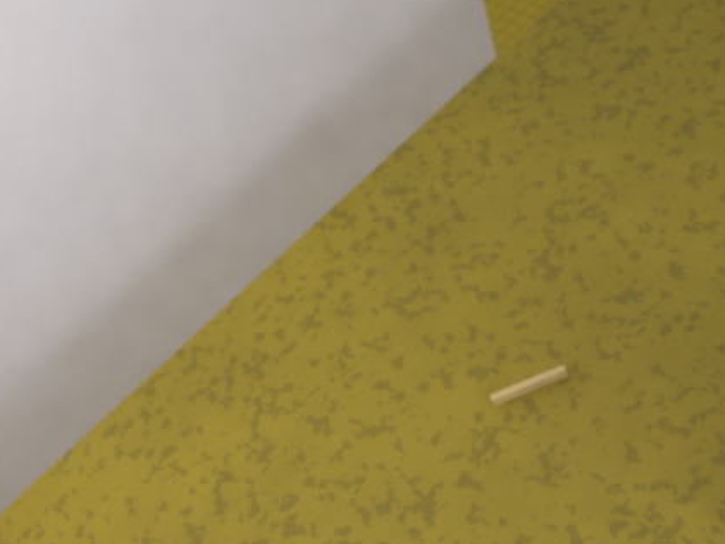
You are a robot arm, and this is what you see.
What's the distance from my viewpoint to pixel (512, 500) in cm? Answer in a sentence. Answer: Along the camera's viewing axis, pixel (512, 500) is 44.8 centimeters out.
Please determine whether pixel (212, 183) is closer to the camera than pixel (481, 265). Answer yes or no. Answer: no
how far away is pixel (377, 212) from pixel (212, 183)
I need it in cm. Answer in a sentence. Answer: The estimated distance from pixel (377, 212) to pixel (212, 183) is 22.1 centimeters.
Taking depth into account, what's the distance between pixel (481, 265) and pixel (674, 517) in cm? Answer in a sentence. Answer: The segment joining pixel (481, 265) and pixel (674, 517) has a length of 16.7 centimeters.
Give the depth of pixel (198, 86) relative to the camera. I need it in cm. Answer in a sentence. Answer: The camera sees pixel (198, 86) at a depth of 71.1 centimeters.
